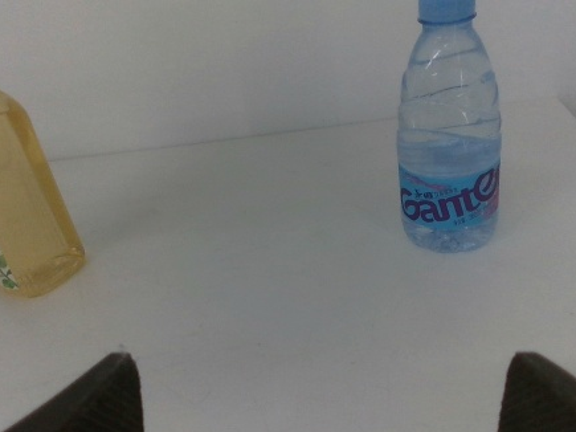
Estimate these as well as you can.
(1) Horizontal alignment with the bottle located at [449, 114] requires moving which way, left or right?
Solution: right
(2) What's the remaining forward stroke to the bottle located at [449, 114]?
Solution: approx. 26.3 cm
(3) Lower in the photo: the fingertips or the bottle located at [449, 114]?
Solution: the fingertips
